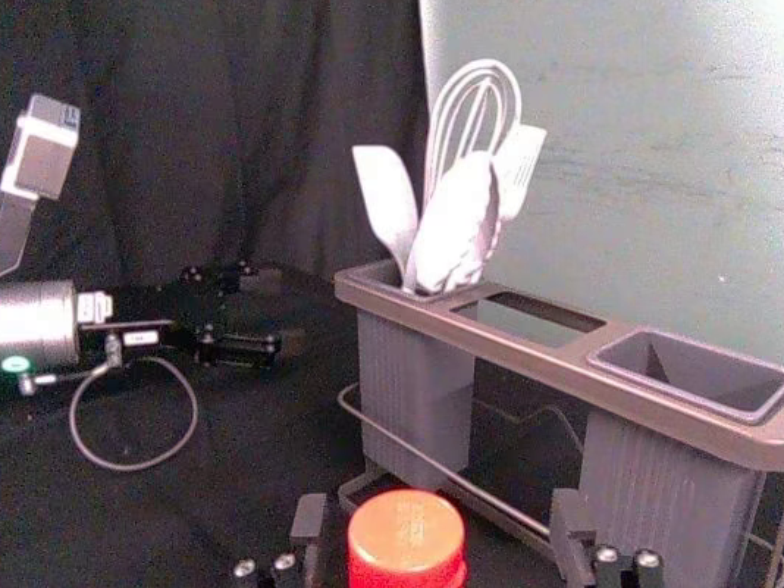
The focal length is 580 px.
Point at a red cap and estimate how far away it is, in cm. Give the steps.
Location: (405, 532)
Edge pixels: (350, 564), (463, 560)
Span in pixels = √((463 - 350)² + (564 - 560)²) = 113 px
Real span ≈ 2.8 cm
Depth = focal length × real span / span in pixels = 580 × 2.8 / 113 = 14.4 cm
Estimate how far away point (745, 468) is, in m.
0.195
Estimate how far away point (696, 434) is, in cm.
19.4
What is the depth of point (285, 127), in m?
0.903
